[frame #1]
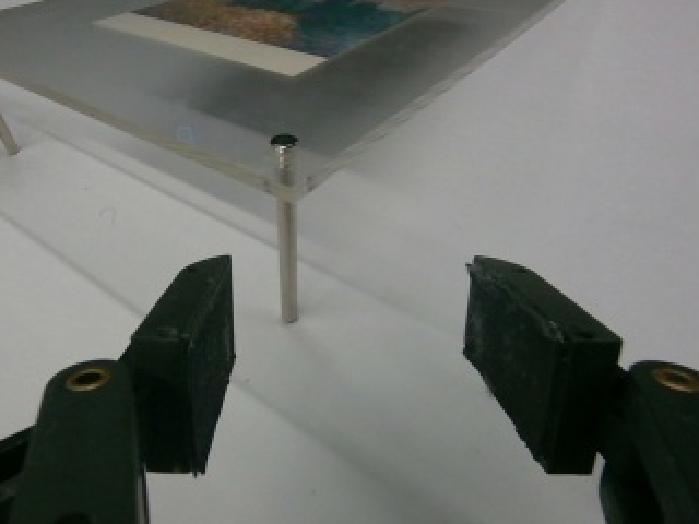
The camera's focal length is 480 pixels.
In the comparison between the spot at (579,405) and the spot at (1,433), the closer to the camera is the spot at (579,405).
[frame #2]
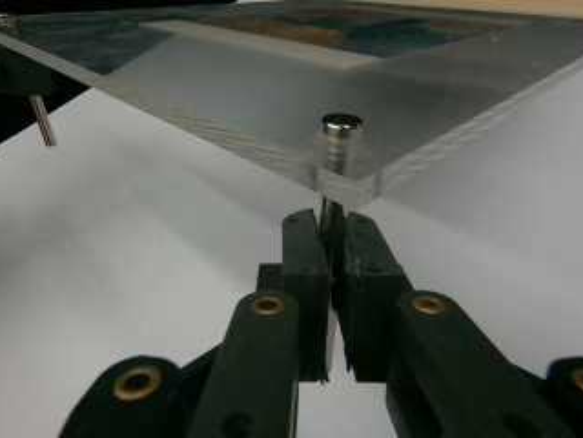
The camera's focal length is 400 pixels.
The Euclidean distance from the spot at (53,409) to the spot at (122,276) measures 7.9 cm.
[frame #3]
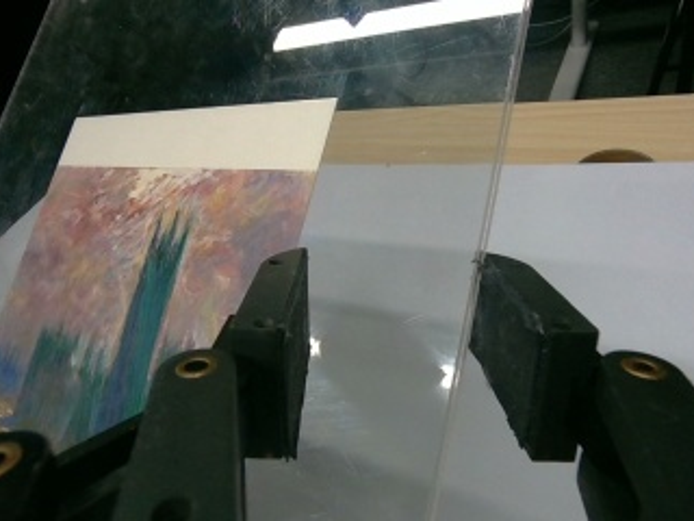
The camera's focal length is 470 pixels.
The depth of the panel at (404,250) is 14.1 cm.
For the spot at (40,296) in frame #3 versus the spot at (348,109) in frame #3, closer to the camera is the spot at (348,109) in frame #3.
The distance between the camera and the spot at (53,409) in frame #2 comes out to 19.6 cm.
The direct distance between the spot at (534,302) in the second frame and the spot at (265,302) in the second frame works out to 14.6 cm.
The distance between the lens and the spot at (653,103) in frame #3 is 32.9 cm.
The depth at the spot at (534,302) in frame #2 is 16.6 cm.
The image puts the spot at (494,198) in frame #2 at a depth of 20.7 cm.
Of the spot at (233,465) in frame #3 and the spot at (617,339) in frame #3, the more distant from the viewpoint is the spot at (617,339) in frame #3.
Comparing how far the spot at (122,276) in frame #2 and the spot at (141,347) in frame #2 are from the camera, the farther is the spot at (122,276) in frame #2.
